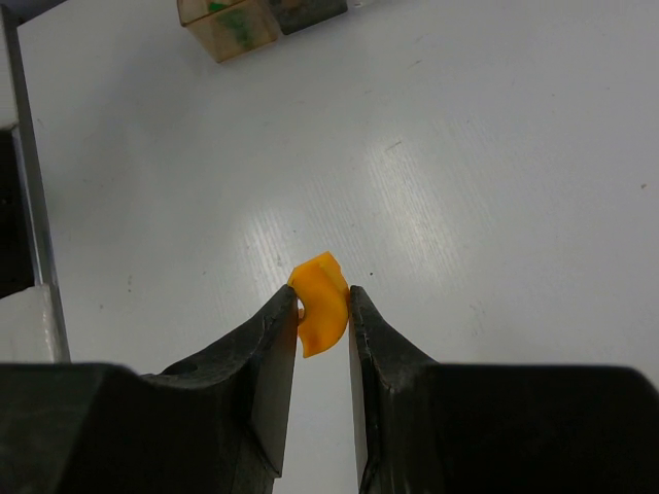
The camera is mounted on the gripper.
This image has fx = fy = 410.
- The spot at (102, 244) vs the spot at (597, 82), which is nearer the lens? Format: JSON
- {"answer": "spot at (597, 82)"}
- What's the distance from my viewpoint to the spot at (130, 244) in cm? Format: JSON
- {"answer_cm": 41.8}
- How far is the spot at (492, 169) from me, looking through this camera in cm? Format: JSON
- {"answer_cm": 35.5}
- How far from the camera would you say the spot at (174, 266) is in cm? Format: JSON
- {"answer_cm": 40.2}
